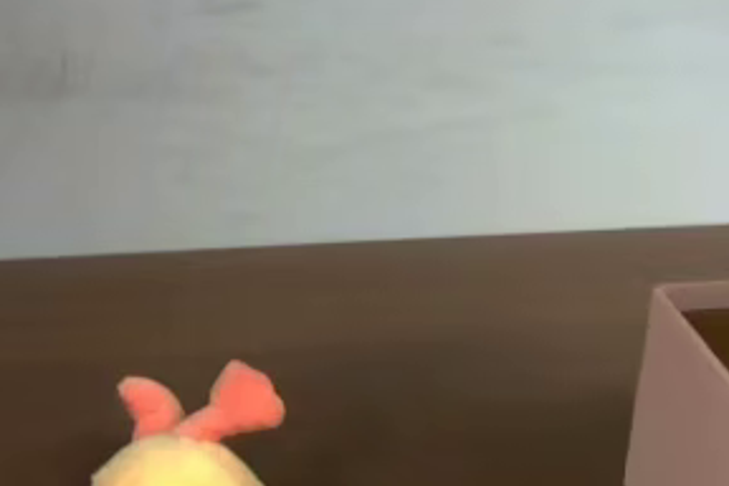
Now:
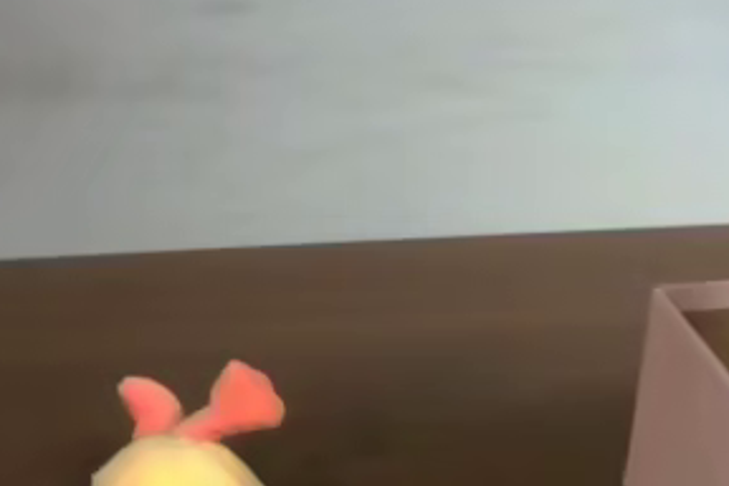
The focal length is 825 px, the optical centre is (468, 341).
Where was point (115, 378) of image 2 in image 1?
[116, 378]
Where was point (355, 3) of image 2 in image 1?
[356, 3]
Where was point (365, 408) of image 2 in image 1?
[366, 408]
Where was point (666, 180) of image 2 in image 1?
[668, 179]
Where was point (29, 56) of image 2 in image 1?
[30, 57]
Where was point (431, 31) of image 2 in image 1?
[432, 30]
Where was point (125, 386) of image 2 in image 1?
[125, 386]
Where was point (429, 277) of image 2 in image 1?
[430, 276]
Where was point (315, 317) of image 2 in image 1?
[316, 317]
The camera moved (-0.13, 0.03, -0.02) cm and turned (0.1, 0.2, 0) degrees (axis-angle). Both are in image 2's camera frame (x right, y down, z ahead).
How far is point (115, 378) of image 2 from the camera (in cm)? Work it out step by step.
Same point in image 1: (116, 378)
Lens distortion: small
Corrected for the turn = (116, 378) rotated by (-0.1, -0.2, 0) degrees = (113, 379)
Shift in x = 113 - 115 = -2 px, too small to triangulate
Estimated depth ≈ 45.7 cm
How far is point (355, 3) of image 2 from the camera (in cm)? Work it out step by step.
Same point in image 1: (356, 3)
Lens distortion: small
Corrected for the turn = (356, 3) rotated by (-0.1, -0.2, 0) degrees = (353, 5)
Shift in x = 353 - 355 = -2 px, too small to triangulate
Estimated depth ≈ 55.1 cm
